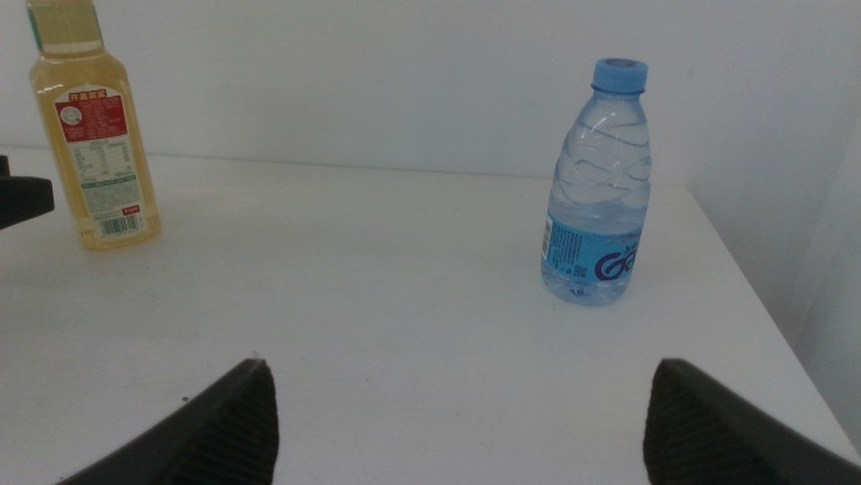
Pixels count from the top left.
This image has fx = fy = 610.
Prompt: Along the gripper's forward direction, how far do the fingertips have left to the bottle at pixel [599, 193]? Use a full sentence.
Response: Depth-wise, along the approach, the bottle at pixel [599, 193] lies in front of the fingers by 0.273 meters.

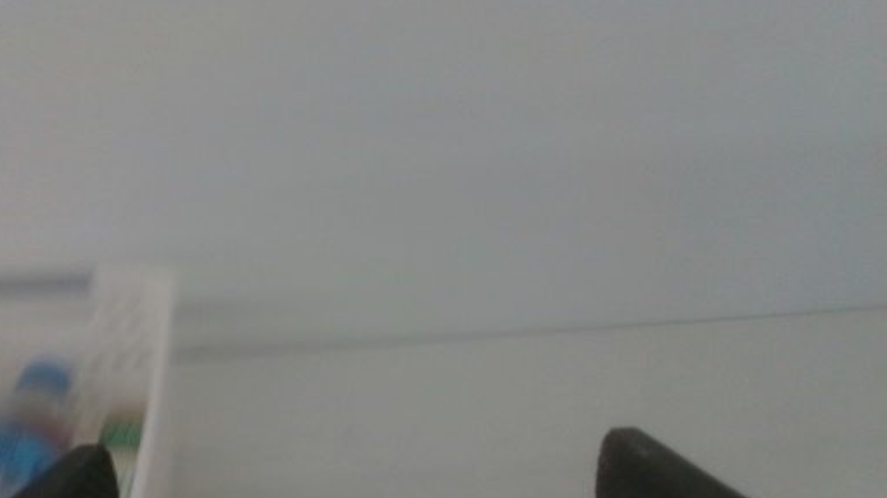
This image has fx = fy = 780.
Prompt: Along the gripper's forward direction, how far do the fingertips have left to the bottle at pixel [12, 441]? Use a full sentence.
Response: Depth-wise, along the approach, the bottle at pixel [12, 441] lies in front of the fingers by 0.293 meters.

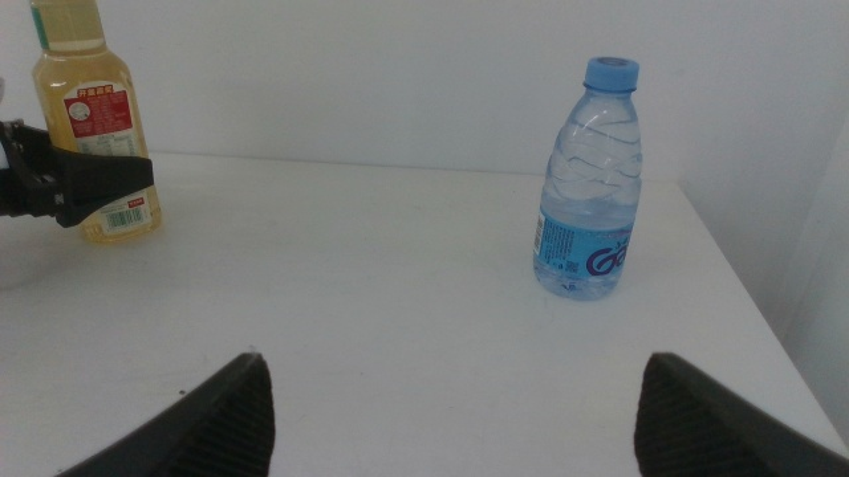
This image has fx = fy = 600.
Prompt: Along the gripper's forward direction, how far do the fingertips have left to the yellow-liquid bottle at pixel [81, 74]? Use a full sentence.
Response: Depth-wise, along the approach, the yellow-liquid bottle at pixel [81, 74] lies in front of the fingers by 0.324 meters.

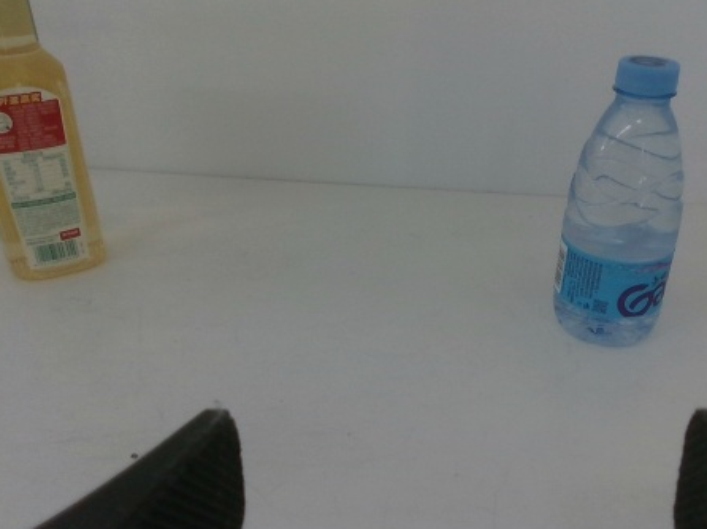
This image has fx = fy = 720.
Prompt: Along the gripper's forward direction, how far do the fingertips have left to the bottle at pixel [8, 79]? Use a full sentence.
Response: Depth-wise, along the approach, the bottle at pixel [8, 79] lies in front of the fingers by 0.324 meters.

